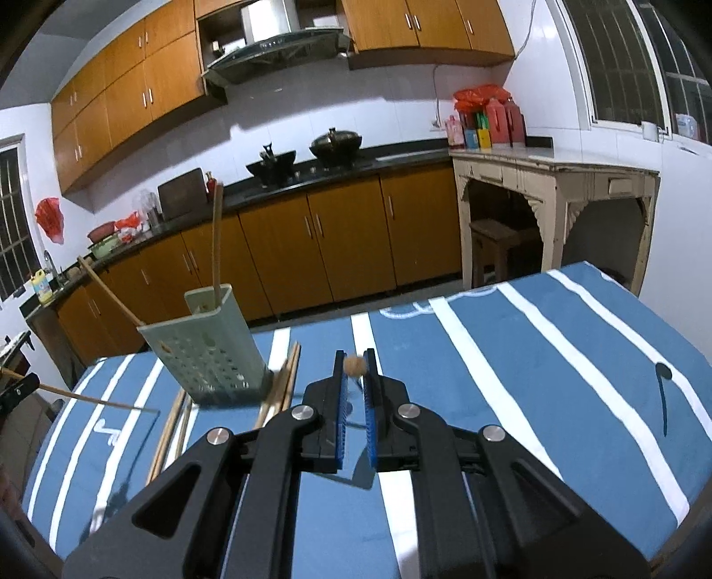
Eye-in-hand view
please estimate depth for pixel column 251, row 308
Use a full sentence.
=> Pixel column 251, row 308 lies at roughly 5.3 feet from the camera.
please estimate depth for pixel column 130, row 279
Use a full sentence.
=> Along the camera's viewing axis, pixel column 130, row 279 is 4.6 feet out.
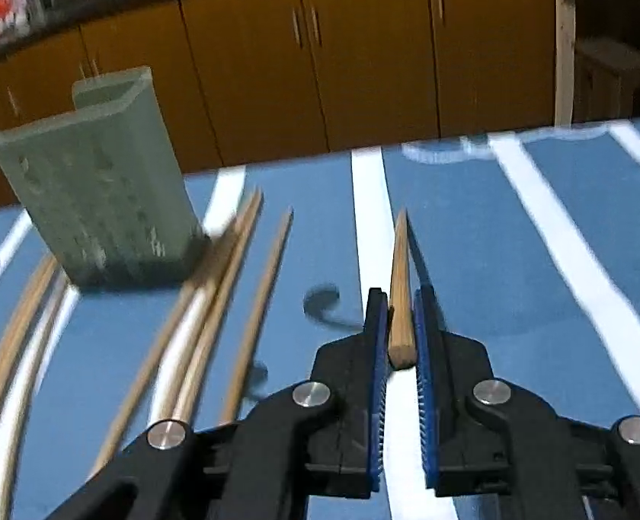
please estimate depth for pixel column 478, row 266
Use a full sentence.
=> Pixel column 478, row 266 lies at roughly 1.0 feet from the camera.
please estimate depth for pixel column 350, row 131
Use a full sentence.
=> Along the camera's viewing axis, pixel column 350, row 131 is 5.1 feet out.
